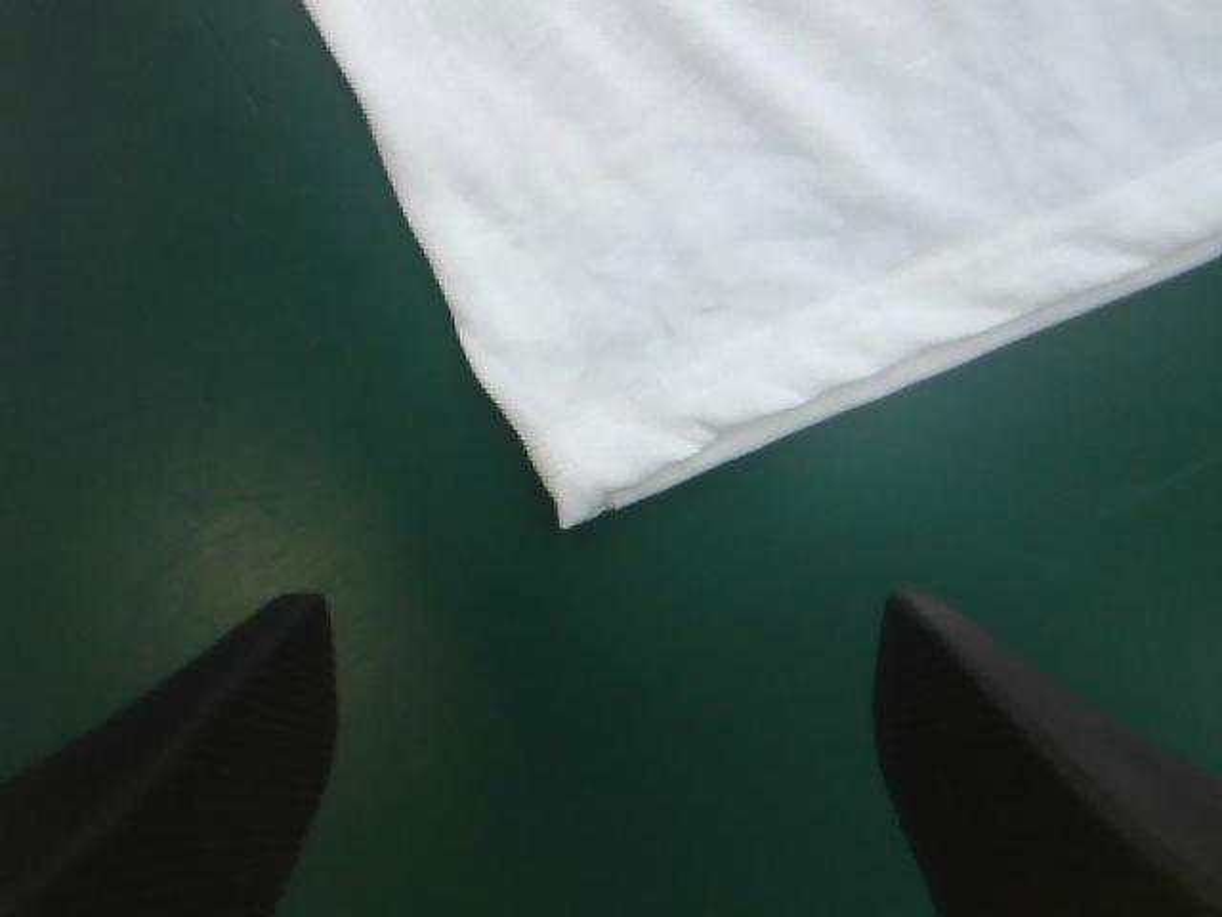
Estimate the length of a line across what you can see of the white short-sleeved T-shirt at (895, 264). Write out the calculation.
Real size: about 17.0 cm
Edge pixels: (432, 264), (1200, 264)
Size in pixels = 1200 - 432 = 768 px
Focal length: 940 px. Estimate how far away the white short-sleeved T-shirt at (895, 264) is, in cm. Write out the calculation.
Distance from the camera = focal length * real size / size in pixels = 940 * 17.0 / 768 = 20.8 cm
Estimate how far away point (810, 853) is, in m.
0.230
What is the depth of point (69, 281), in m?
0.212
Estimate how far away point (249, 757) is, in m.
0.095
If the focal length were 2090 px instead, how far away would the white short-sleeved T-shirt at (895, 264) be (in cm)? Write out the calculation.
Distance from the camera = focal length * real size / size in pixels = 2090 * 17.0 / 768 = 46.3 cm
